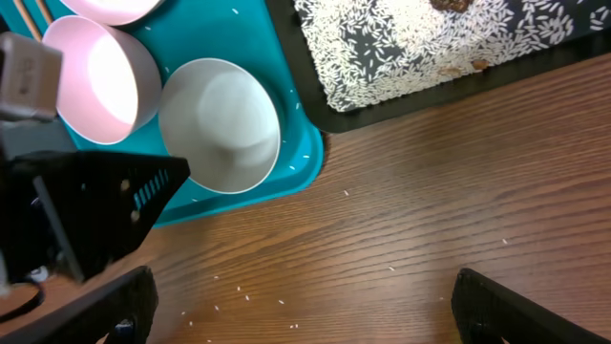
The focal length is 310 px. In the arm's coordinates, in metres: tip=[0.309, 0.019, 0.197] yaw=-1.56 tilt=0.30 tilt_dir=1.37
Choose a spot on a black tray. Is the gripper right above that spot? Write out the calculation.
Black tray: at (584, 48)
Where the gripper would land: (370, 131)
Offset right in the image ~ 0.137 m
Offset up in the image ~ 0.069 m
Image right, in the arm's axes = (cos(yaw), sin(yaw)) = (cos(-1.56), sin(-1.56)) = (0.011, -1.000)
Image up, in the arm's axes = (-sin(yaw), cos(yaw)) = (1.000, 0.011)
Move = offset right * image right + offset up * image up = 0.137 * (0.011, -1.000) + 0.069 * (1.000, 0.011) = (0.071, -0.136) m
New position = tip + move = (0.309, 0.019) + (0.071, -0.136) = (0.380, -0.117) m
Length of the move = sqrt(0.071**2 + (-0.136)**2) = 0.153 m
Lined up (within 0.02 m)? 0.153 >= 0.02, so no
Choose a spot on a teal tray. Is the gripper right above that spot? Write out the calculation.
Teal tray: at (194, 29)
Where the gripper would land: (370, 131)
Offset right in the image ~ -0.169 m
Offset up in the image ~ 0.086 m
Image right, in the arm's axes = (cos(yaw), sin(yaw)) = (cos(-1.56), sin(-1.56)) = (0.011, -1.000)
Image up, in the arm's axes = (-sin(yaw), cos(yaw)) = (1.000, 0.011)
Move = offset right * image right + offset up * image up = -0.169 * (0.011, -1.000) + 0.086 * (1.000, 0.011) = (0.084, 0.170) m
New position = tip + move = (0.309, 0.019) + (0.084, 0.170) = (0.393, 0.189) m
Length of the move = sqrt(0.084**2 + 0.170**2) = 0.190 m
Lined up (within 0.02 m)? 0.190 >= 0.02, so no
